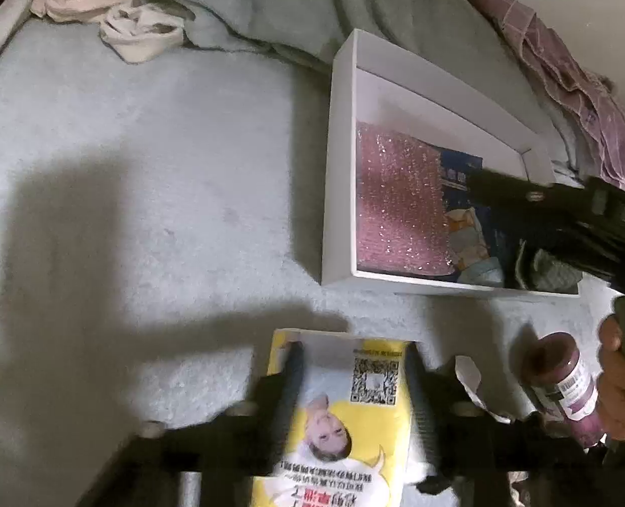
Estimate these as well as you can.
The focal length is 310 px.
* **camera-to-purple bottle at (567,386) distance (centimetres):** 16.8
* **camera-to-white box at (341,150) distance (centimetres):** 17.4
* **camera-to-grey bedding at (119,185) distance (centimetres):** 15.9
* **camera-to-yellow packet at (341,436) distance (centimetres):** 11.5
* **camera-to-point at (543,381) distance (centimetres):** 18.4
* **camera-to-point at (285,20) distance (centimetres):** 20.0
